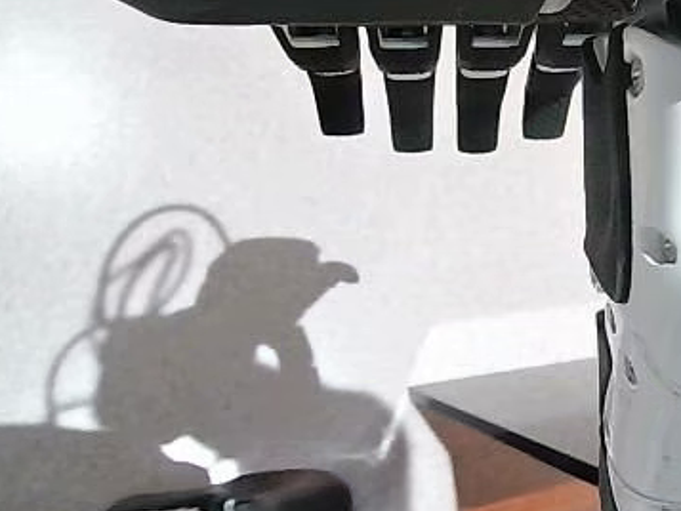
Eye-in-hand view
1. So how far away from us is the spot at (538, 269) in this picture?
62.4 cm.
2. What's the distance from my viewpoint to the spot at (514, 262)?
62.0 cm.
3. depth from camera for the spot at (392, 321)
57.7 cm.
